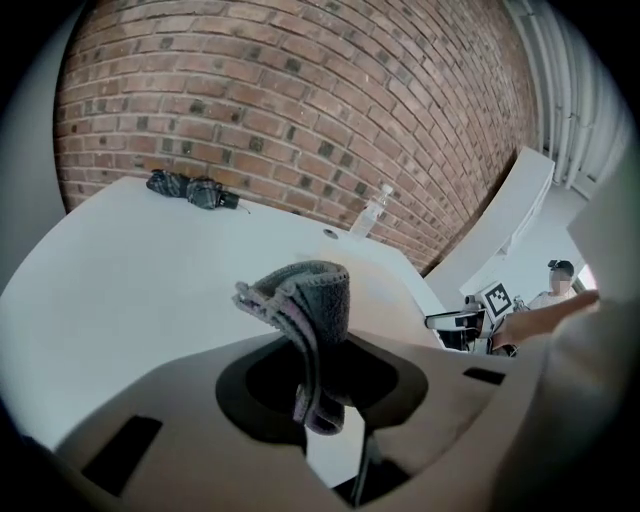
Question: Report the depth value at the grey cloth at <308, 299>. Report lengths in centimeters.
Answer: Estimated at 7.3 cm.

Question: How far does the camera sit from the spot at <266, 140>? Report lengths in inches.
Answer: Maybe 13.6 in.

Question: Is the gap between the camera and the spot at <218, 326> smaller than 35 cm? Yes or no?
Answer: Yes.

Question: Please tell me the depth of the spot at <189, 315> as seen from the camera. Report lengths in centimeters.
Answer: 15.7 cm, roughly.

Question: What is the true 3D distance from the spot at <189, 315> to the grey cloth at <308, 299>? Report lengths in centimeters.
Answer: Approximately 19.5 cm.

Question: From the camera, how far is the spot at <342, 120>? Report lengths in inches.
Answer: It's roughly 13.7 in from the lens.

